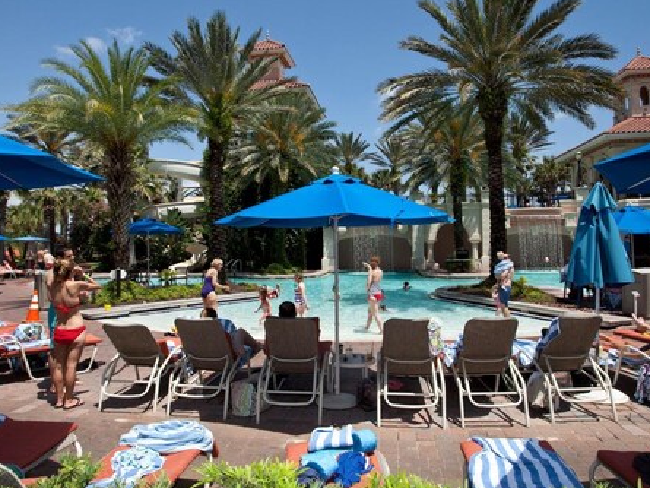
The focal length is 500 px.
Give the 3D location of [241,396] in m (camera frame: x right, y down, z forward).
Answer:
(-0.92, 1.67, 5.45)

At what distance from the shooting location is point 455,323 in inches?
481

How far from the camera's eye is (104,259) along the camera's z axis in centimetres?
3238

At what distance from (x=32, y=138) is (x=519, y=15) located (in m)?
29.4

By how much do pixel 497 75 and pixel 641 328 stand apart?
10.5 metres

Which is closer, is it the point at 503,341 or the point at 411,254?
the point at 503,341

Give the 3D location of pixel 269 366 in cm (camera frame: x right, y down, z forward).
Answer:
(-63, 138, 565)

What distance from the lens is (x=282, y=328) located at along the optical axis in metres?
5.43

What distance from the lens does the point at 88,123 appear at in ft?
51.1

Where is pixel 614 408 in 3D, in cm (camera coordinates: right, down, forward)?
(295, 168, 514)

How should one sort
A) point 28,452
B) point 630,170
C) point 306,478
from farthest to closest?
point 630,170, point 28,452, point 306,478

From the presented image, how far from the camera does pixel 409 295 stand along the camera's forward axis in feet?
62.8

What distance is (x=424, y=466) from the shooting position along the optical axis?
4.11 meters

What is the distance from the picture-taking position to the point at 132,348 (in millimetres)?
5916

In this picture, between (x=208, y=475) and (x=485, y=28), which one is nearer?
(x=208, y=475)

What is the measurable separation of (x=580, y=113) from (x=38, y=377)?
1689 cm

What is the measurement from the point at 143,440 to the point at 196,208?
30089 mm

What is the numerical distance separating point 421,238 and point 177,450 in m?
29.5

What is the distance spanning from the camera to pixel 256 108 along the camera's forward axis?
62.5ft

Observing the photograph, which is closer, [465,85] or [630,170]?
[630,170]

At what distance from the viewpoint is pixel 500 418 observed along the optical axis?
5260 mm

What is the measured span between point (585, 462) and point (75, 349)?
540 cm

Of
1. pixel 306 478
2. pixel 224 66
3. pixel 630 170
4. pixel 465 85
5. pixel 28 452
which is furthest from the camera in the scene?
pixel 224 66
